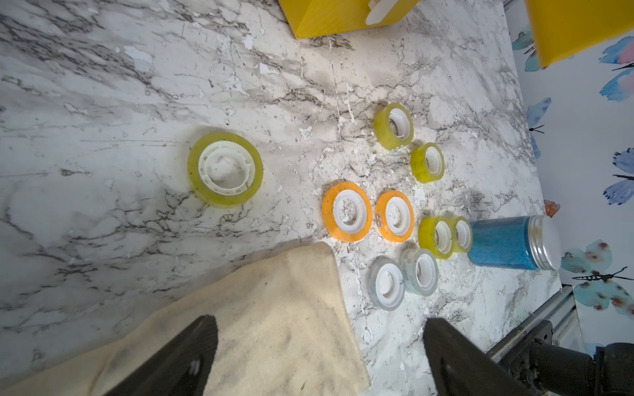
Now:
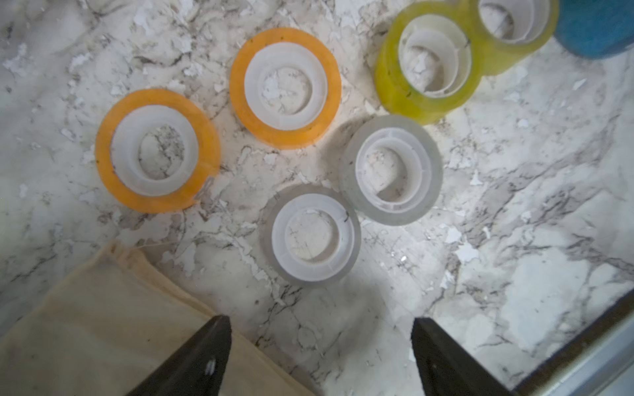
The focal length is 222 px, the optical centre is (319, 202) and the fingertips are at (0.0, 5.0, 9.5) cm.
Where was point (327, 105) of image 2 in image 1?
[408, 231]
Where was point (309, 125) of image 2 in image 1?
[400, 236]
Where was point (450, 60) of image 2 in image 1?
[443, 240]
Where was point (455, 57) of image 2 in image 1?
[446, 240]
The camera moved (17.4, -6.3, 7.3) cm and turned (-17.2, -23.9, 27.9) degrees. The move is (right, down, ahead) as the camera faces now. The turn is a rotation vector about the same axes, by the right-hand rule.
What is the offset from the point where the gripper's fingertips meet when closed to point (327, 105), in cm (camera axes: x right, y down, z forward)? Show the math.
Match in image 1: (408, 231)
Lens distortion: small
Without the rotation = (408, 231) rotated by (17.2, 23.9, -27.9) degrees = (537, 72)
Parallax in x = 537 - 327 = 210 px
Pixels from centre = 537 - 319 = 218 px
Depth = (focal length × move right - pixels from centre × move ahead) / parallax = (222 × 17.4 - 218 × 7.3) / 210 = (3862.8 - 1591.4) / 210 = 2271.4 / 210 = 10.8 cm
Right of the camera ≈ 0.4 cm
Down from the camera ≈ -4.4 cm
Offset = (right, down, depth) - fingertips = (0.4, -4.4, 10.8) - (0.0, 5.0, 9.5) = (0.4, -9.4, 1.3) cm
Between the fingers? no
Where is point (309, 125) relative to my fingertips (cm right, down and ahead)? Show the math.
Match in image 1: (400, 236)
Lens distortion: small
Without the rotation = (400, 236) rotated by (17.2, 23.9, -27.9) degrees = (525, 86)
Parallax in x = 525 - 309 = 216 px
Pixels from centre = 525 - 319 = 206 px
Depth = (focal length × move right - pixels from centre × move ahead) / parallax = (222 × 17.4 - 206 × 7.3) / 216 = (3862.8 - 1503.8) / 216 = 2359 / 216 = 10.9 cm
Right of the camera ≈ -0.5 cm
Down from the camera ≈ -3.5 cm
Offset = (right, down, depth) - fingertips = (-0.5, -3.5, 10.9) - (0.0, 5.0, 9.5) = (-0.5, -8.5, 1.4) cm
Between the fingers? no
